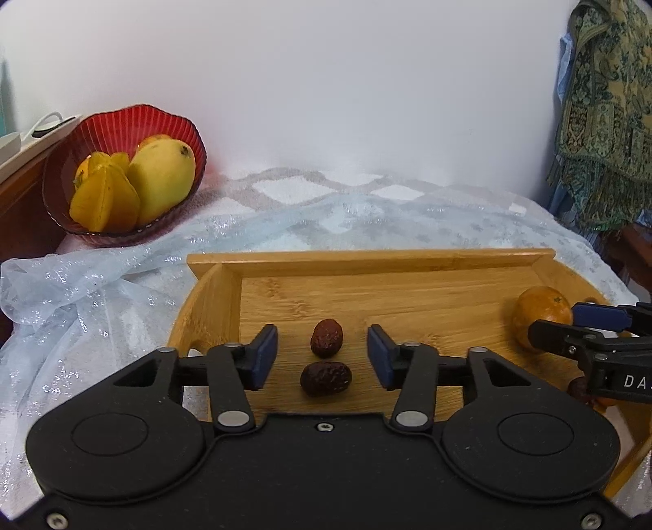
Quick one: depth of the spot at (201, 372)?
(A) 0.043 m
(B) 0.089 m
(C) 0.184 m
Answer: (B)
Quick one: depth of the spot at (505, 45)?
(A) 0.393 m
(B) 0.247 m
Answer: (A)
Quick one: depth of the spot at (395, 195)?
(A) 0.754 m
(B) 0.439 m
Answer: (B)
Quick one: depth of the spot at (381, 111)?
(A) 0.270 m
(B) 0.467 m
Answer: (B)
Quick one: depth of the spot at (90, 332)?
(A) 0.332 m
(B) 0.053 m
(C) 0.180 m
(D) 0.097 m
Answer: (C)
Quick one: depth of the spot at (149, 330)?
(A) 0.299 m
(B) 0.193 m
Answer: (B)
